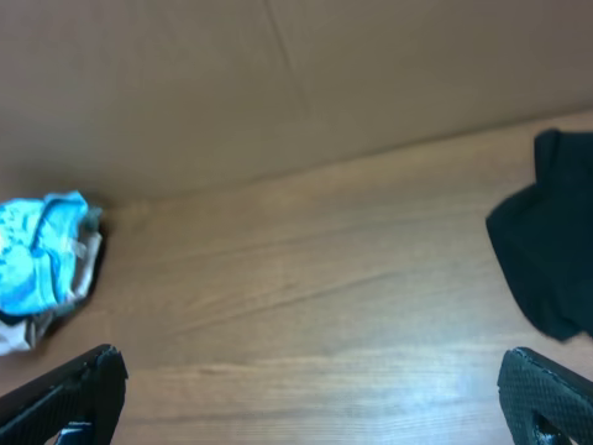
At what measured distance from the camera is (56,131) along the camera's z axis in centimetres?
70.8

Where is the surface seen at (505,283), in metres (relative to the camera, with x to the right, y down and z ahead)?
(0.299, 0.087, 0.558)

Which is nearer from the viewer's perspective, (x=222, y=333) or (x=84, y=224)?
(x=222, y=333)

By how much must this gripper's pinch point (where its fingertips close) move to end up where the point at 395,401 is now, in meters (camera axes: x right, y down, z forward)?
(0.129, 0.202, 0.429)

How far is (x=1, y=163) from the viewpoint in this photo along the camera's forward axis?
30.79 inches

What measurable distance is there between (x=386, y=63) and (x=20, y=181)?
757mm

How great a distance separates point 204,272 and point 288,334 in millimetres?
214

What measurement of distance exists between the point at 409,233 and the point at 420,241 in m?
0.025

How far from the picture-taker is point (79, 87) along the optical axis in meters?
0.624

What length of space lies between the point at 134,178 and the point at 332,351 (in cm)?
53.4

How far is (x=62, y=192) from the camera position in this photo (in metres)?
0.875

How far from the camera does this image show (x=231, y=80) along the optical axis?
61.8 centimetres

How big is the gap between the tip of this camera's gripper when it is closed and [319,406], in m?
0.509

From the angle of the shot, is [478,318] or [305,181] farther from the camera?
[305,181]

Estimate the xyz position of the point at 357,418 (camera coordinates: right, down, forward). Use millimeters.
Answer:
(82, 260, 529)

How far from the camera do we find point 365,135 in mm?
726

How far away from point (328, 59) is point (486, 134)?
13.08 inches

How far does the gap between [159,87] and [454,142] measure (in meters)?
0.514

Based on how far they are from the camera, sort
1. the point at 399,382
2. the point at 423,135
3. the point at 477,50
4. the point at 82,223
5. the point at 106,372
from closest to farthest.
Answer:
the point at 106,372
the point at 399,382
the point at 477,50
the point at 423,135
the point at 82,223

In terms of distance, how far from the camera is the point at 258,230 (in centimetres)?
76.0

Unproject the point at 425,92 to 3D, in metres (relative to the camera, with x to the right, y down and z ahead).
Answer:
(0.211, -0.212, 0.643)

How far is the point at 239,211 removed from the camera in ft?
2.636

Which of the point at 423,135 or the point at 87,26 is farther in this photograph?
the point at 423,135

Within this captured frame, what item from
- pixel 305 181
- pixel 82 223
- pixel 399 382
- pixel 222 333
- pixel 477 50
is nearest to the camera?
pixel 399 382

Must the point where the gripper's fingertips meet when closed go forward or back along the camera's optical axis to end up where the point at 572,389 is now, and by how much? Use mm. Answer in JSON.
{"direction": "back", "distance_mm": 26}

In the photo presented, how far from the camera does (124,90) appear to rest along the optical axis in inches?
24.80

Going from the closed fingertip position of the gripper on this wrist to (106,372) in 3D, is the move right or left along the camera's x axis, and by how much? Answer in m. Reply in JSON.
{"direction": "left", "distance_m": 0.045}
